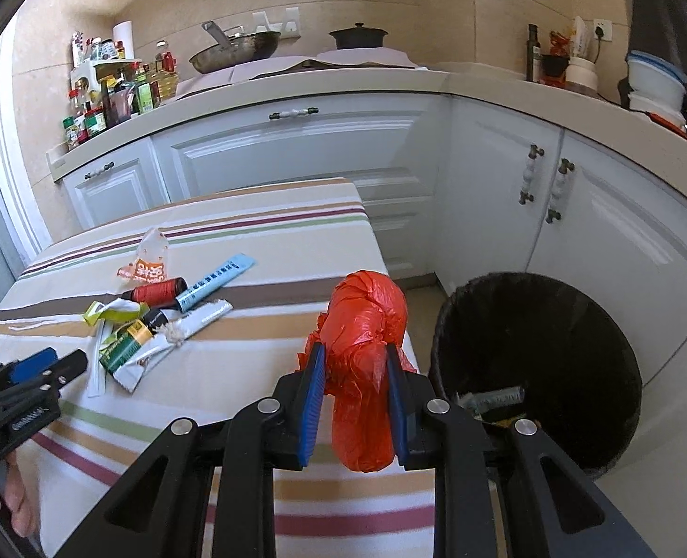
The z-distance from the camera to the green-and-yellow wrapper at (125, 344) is 17.0 centimetres.
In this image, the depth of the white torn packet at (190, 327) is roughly 19.7 centimetres.
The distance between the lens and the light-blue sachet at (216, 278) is 23.8 centimetres.
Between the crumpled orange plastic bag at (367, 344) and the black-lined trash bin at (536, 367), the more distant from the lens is the black-lined trash bin.
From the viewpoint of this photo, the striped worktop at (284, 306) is 22.1 centimetres away.
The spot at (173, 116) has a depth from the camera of 54.5 centimetres.
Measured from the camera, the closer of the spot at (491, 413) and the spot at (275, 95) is the spot at (491, 413).
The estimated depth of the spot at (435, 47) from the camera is 78.5 centimetres.
